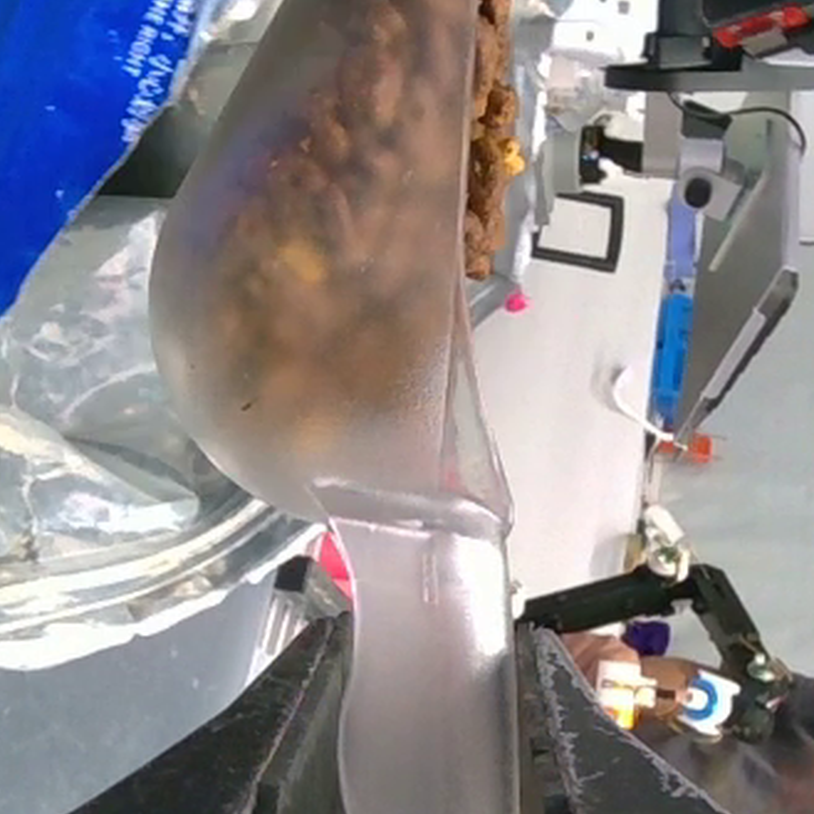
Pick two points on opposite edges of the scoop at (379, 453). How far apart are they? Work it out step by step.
Actual size ≈ 3.5 cm
Endpoints: (213, 459), (493, 449)
Apparent size = √((493 - 213)² + (459 - 449)²) = 280 px
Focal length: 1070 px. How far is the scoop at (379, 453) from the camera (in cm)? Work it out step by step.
Depth = focal length × actual size / apparent size = 1070 × 3.5 / 280 = 13.4 cm
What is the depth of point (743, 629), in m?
1.10
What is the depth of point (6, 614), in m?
0.17
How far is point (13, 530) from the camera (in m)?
0.19
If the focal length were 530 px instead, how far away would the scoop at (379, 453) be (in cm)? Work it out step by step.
Depth = focal length × actual size / apparent size = 530 × 3.5 / 280 = 6.6 cm
